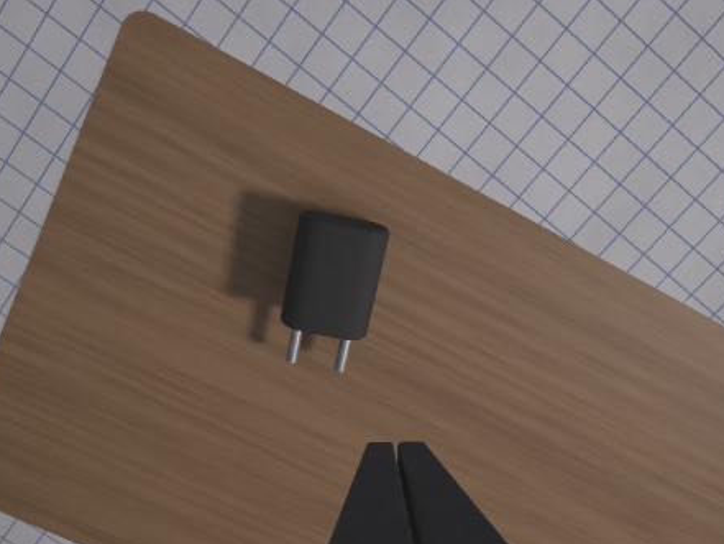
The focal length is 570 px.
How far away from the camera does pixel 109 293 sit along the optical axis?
0.22m

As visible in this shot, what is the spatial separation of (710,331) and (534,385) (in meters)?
0.07

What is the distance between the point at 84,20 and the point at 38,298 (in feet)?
0.35

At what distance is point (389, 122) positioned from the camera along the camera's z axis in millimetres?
210

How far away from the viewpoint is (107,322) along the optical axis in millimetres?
221

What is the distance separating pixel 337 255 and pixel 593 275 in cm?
10.5

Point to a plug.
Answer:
(332, 280)

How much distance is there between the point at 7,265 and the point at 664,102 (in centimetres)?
25.5

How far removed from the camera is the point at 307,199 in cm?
21.5

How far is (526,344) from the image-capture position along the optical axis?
234 mm

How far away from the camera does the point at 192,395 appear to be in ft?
0.76

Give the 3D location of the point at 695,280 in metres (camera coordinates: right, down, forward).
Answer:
(0.131, 0.004, 0.232)

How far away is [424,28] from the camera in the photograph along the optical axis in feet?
0.67

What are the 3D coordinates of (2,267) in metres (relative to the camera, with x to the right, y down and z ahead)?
(-0.141, -0.002, 0.214)

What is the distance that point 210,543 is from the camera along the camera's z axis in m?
0.25
